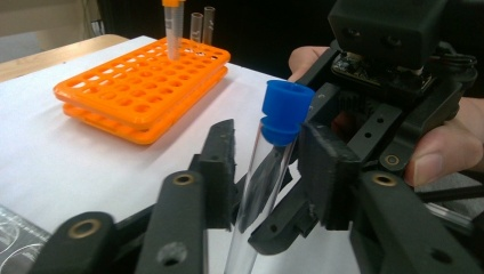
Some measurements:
Measure the width of the blue cap from the image. Use cm. Answer in JSON.
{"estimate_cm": 1.5}
Report the longest visible dimension of the blue cap. Use cm. Answer in JSON.
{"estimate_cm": 2.3}
